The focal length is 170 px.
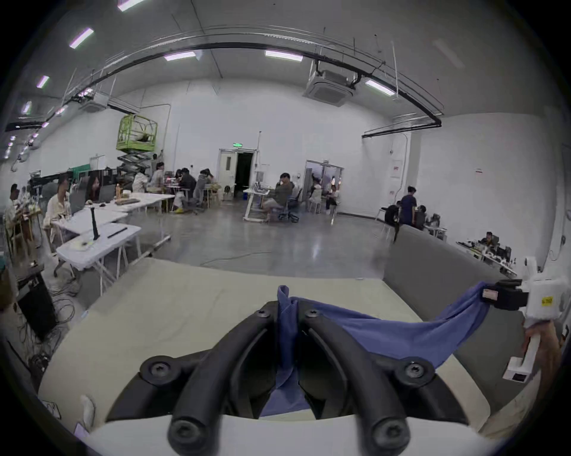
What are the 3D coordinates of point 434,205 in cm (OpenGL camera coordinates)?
(587.0, 91.6, -494.2)

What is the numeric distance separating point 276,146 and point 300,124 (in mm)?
1390

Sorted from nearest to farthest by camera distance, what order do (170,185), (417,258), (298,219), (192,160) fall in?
1. (417,258)
2. (170,185)
3. (298,219)
4. (192,160)

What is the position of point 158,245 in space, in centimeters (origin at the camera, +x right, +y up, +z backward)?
(-191.0, -26.4, -208.5)

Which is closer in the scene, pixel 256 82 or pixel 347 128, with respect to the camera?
pixel 256 82

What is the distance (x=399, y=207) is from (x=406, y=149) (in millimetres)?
4018

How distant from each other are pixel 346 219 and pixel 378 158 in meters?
3.475

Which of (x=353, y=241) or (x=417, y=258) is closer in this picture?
(x=417, y=258)

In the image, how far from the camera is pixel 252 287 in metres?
1.019

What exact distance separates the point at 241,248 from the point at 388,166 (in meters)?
7.778

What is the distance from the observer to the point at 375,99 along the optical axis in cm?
496.6

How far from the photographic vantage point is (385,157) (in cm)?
672.0

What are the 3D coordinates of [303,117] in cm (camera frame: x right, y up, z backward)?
(72.4, 450.5, -587.1)

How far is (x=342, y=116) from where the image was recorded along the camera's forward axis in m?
5.986

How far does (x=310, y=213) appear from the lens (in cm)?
643.9

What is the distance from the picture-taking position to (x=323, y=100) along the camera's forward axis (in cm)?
323.3

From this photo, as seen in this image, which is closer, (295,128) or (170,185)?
(170,185)

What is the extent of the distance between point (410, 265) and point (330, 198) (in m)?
5.967

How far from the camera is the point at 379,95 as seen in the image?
4.605 m

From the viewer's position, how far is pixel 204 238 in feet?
9.052

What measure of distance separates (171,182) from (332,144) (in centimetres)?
611.1

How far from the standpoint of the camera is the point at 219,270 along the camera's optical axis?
1.118 metres

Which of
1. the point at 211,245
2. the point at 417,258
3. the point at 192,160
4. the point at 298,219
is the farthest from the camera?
the point at 192,160
